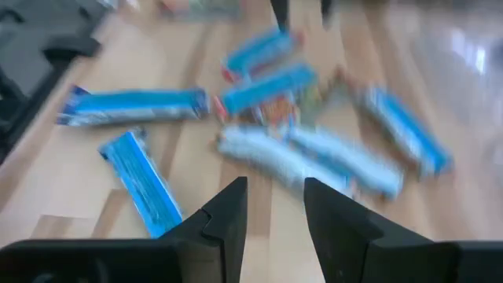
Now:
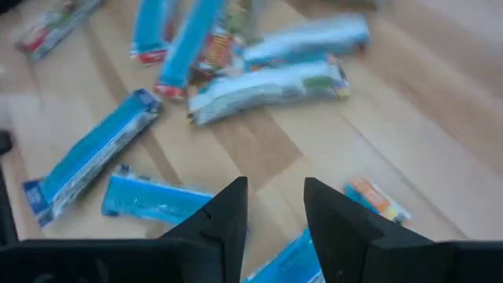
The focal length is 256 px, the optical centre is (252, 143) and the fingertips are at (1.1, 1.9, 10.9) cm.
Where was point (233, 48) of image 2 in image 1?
[288, 117]
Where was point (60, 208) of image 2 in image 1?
[78, 122]
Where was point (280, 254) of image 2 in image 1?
out of view
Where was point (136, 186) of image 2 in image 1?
[136, 153]
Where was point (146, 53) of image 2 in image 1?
[229, 71]
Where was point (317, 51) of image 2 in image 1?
[346, 170]
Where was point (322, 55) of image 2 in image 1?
[347, 175]
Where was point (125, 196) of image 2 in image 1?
[123, 152]
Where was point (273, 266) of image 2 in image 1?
out of view
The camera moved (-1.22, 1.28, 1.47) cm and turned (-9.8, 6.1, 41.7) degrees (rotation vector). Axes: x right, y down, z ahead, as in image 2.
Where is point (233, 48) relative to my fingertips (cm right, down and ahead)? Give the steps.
In image 1: (288, 117)
Lens distortion: small
Corrected for the turn = (288, 117) rotated by (9.8, -6.1, -41.7) degrees = (221, 67)
Shift in y = 67 - 48 = 19 px
Pixels from centre = 67 - 143 = -76 px
Depth = (focal length * move down - pixels from centre * move ahead) / shift = (256 * 1.28 - (-76) * 1.47) / 19 = (327.68 - (-111.72)) / 19 = 439.4 / 19 = 23.1 cm
Right of the camera = (x - centre x) * depth / focal length = (233 - 252) * 23.1 / 256 = -1.7 cm
Down from the camera = (y - centre y) * depth / focal length = (48 - 143) * 23.1 / 256 = -8.6 cm
Offset = (right, down, depth) - fingertips = (-1.7, -8.6, 23.1) - (1.1, 1.9, 10.9) = (-2.8, -10.5, 12.2) cm
Between the fingers? no
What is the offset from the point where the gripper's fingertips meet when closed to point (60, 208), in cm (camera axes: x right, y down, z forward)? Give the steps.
In image 1: (78, 122)
Lens distortion: small, but the shift is too small to rely on once the turn is undone
Depth by eye ~ 19.8 cm
Right of the camera ~ -15.1 cm
Down from the camera ~ 5.1 cm
Offset = (right, down, depth) - fingertips = (-15.1, 5.1, 19.8) - (1.1, 1.9, 10.9) = (-16.2, 3.2, 8.9) cm
Between the fingers? no
